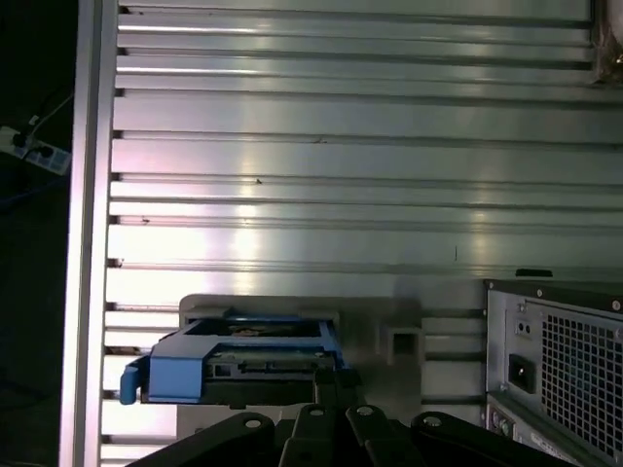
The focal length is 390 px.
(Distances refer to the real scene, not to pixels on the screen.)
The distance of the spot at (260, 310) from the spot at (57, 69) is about 127.6 centimetres.
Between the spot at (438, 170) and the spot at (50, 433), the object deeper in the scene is the spot at (50, 433).
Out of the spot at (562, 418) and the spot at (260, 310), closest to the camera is the spot at (562, 418).
